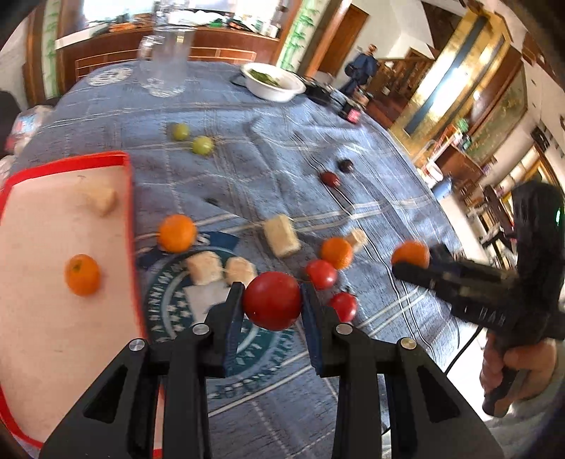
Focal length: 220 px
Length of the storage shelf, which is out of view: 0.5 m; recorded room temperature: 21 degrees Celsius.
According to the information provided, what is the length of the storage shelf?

0.5 m.

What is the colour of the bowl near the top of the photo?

White.

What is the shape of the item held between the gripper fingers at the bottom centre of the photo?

The item is round.

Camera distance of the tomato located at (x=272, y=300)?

about 10.6 centimeters

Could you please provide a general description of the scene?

A table covered with a patterned blue-grey cloth holds assorted small fruits and vegetables, a tray, a bowl and a clear glass vessel. Black gripper fingers reach in from the bottom edge, and a person's hand holds another black gripping device at the right. A furnished room is visible in the background.

